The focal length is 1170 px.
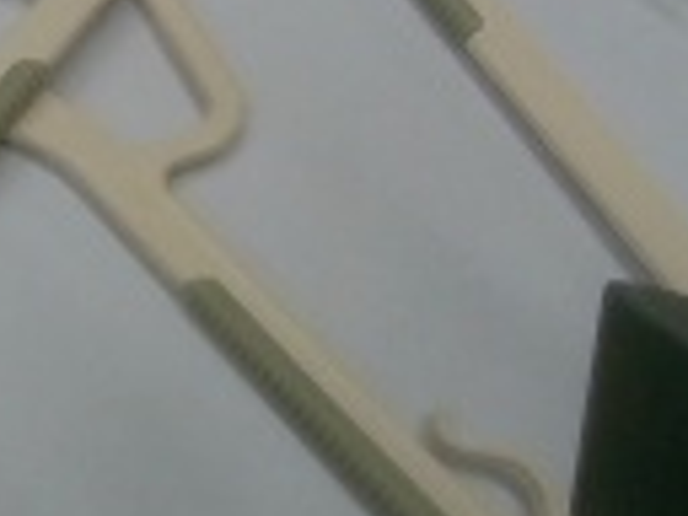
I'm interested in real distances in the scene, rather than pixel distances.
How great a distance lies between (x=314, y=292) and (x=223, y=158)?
3.1 centimetres

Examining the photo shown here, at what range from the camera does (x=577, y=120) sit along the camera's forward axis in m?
0.234

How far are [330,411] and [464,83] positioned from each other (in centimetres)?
7.7

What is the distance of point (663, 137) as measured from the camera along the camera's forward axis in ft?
0.786

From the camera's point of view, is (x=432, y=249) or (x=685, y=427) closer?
(x=685, y=427)

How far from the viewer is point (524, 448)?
20.0 cm

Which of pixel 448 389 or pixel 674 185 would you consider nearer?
pixel 448 389

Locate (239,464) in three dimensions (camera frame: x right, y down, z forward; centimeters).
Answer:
(-1.7, 3.3, 18.8)

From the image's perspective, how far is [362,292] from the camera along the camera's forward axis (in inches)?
8.20

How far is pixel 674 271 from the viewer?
0.222m

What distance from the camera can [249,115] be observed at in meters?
0.222

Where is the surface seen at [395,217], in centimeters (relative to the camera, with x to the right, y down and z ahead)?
(0.8, -0.7, 21.8)

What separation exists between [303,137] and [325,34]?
0.025 meters

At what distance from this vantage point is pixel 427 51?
238 mm

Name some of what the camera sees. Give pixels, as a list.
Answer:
- crossed hangers [45,29]

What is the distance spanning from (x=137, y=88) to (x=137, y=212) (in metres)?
0.029

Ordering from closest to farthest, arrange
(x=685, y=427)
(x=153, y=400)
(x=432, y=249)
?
(x=685, y=427)
(x=153, y=400)
(x=432, y=249)

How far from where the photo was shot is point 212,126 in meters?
0.216
